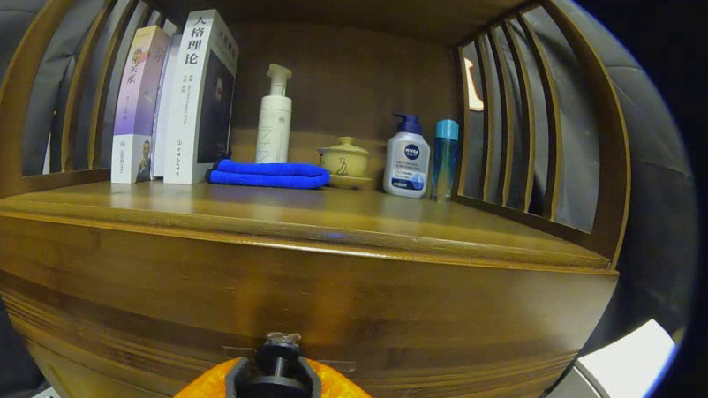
> At which pixel can you see the folded blue cloth, and how far away, in centimetres?
column 267, row 175, 31.5 centimetres
> Camera distance of the slim teal bottle?
The camera is 41.9 centimetres from the slim teal bottle.
> What distance separates the white pump bottle located at column 274, row 117 from the camera?
That's 36.4 centimetres.
